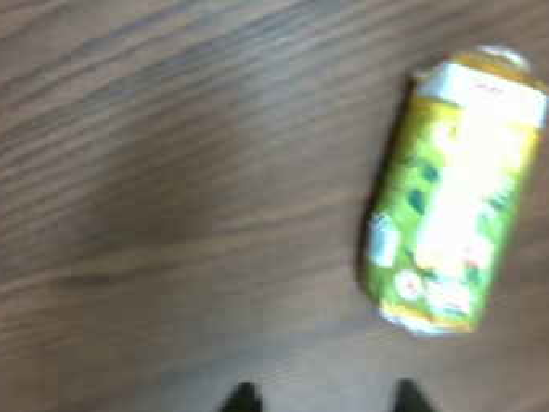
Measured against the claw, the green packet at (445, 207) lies right.
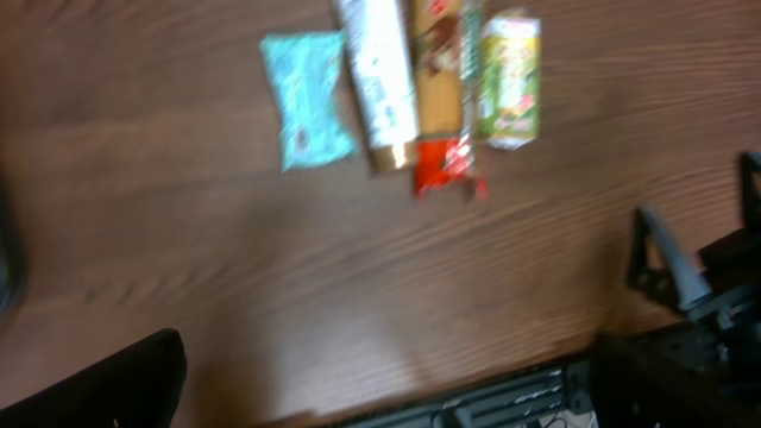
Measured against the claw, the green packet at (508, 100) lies right.
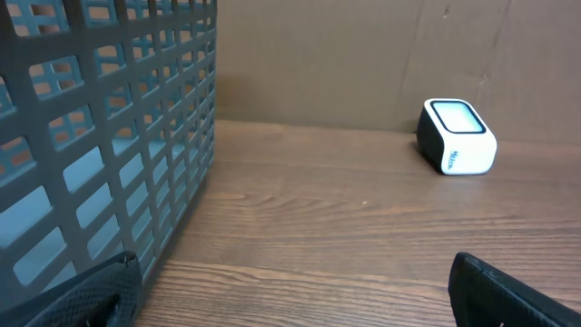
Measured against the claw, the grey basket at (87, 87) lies left.
